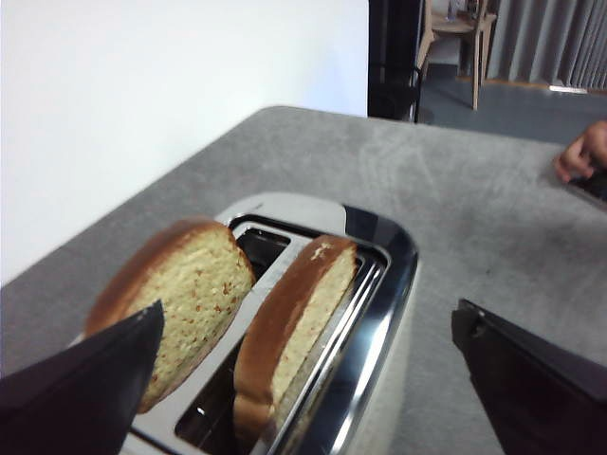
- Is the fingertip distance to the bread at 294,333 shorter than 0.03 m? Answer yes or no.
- no
